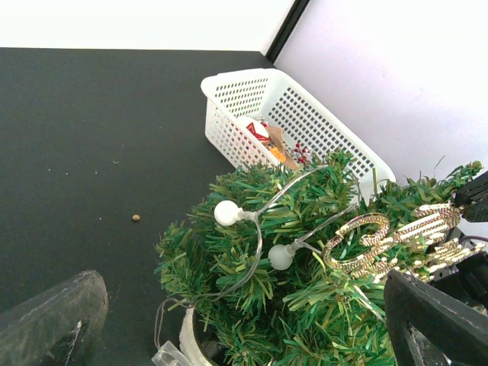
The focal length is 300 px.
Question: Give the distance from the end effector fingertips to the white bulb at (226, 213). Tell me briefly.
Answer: The gap between the jaw tips and the white bulb at (226, 213) is about 8.7 centimeters.

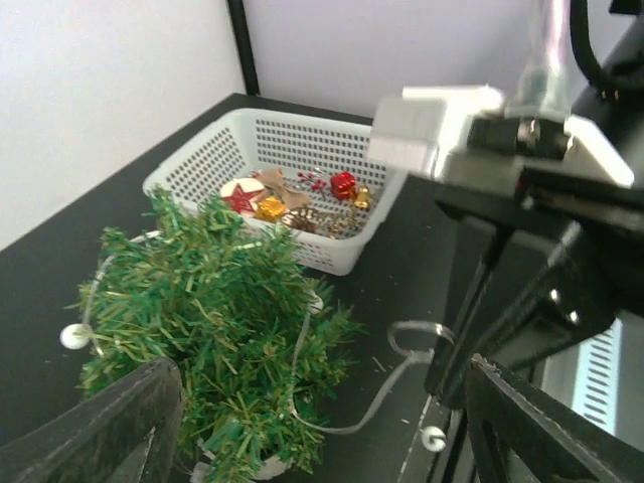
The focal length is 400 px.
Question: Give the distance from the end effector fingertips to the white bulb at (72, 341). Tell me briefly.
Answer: The gap between the jaw tips and the white bulb at (72, 341) is about 21.6 centimeters.

